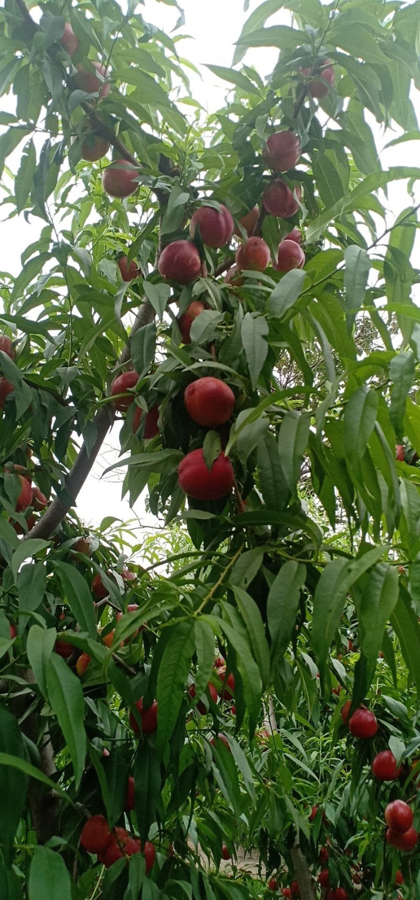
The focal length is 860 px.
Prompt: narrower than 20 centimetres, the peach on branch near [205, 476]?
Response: Yes

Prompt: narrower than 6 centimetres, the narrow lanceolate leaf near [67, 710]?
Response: Yes

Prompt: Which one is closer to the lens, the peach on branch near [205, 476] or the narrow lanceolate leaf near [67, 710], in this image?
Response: narrow lanceolate leaf

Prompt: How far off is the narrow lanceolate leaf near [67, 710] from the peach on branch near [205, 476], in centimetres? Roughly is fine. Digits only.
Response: 33

